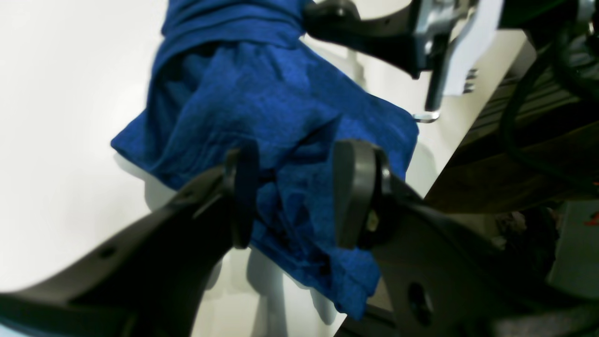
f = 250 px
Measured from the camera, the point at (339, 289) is 6.4 inches away.
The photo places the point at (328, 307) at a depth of 7.7 inches.
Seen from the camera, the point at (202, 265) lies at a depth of 3.2 inches.
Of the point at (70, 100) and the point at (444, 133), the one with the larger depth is the point at (444, 133).
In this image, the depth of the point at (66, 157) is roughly 5.5 inches.
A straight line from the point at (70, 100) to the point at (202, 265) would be 5.5 inches long.
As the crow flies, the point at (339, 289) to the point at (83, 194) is 6.3 inches.
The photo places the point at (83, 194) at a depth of 5.6 inches.
